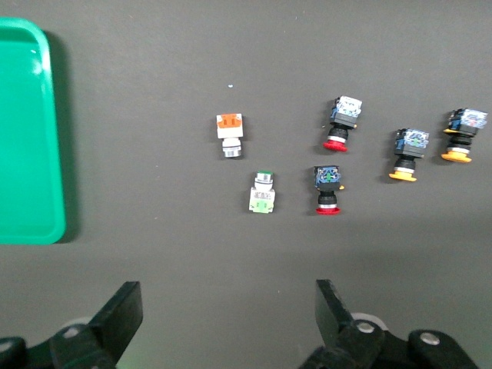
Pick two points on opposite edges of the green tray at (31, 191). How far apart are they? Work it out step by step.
Actual span ~ 32.4 cm
Edge pixels: (32, 23), (32, 244)
Span in pixels = 244 - 23 = 221 px
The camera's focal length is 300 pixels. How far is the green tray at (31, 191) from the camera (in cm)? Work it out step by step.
Depth = focal length * actual span / span in pixels = 300 * 32.4 / 221 = 44.0 cm
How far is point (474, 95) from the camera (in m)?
0.455
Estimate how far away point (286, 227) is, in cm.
49.5
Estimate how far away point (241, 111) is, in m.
0.460
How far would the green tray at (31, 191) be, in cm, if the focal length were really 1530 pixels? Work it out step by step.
Depth = focal length * actual span / span in pixels = 1530 * 32.4 / 221 = 224.3 cm
